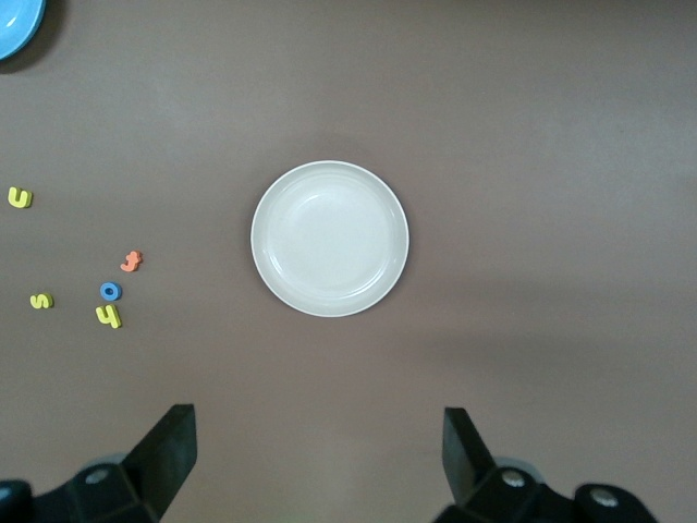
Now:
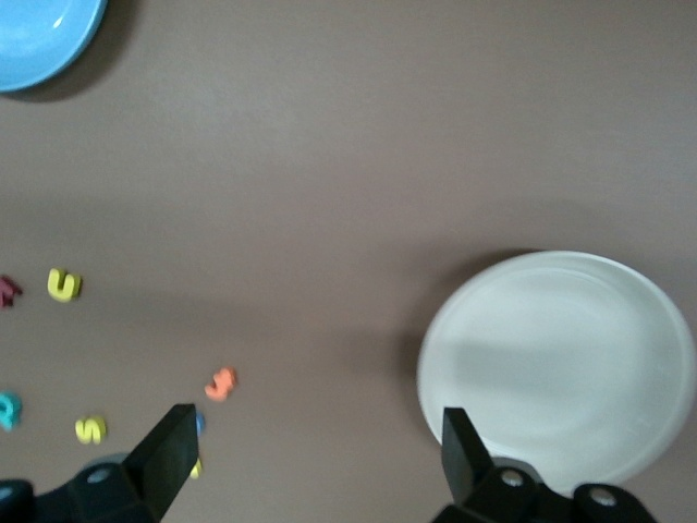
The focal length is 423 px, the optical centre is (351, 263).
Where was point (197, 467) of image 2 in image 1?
[117, 322]
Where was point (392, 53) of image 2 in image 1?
[226, 45]
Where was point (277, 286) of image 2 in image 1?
[164, 193]
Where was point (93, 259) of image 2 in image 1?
[40, 180]
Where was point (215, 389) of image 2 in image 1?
[127, 266]
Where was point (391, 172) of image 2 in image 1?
[230, 118]
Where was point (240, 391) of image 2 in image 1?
[144, 267]
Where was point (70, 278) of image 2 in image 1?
[24, 193]
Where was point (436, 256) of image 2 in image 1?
[261, 170]
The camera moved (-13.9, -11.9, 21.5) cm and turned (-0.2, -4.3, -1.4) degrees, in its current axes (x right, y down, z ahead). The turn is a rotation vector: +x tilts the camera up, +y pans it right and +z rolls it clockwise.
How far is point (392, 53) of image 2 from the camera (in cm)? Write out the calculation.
Match in image 1: (226, 45)
Lens distortion: small
Without the rotation = (226, 45) rotated by (0.2, 4.3, 1.4) degrees = (265, 45)
Shift in x = 265 - 392 = -127 px
Pixels from centre = 265 - 351 = -86 px
Depth = (focal length · move right - pixels from centre · move ahead) / shift = (423 · (-13.9) - (-86) · 21.5) / (-127) = (-5879.7 - (-1849)) / (-127) = -4030.7 / (-127) = 31.7 cm
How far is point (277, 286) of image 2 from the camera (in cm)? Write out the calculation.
Match in image 1: (164, 193)
Lens distortion: small
Without the rotation = (164, 193) rotated by (0.2, 4.3, 1.4) degrees = (202, 190)
Shift in y = 190 - 286 = -96 px
Pixels from centre = 190 - 263 = -73 px
Depth = (focal length · move down - pixels from centre · move ahead) / shift = (423 · (-11.9) - (-73) · 21.5) / (-96) = (-5033.7 - (-1569.5)) / (-96) = -3464.2 / (-96) = 36.1 cm
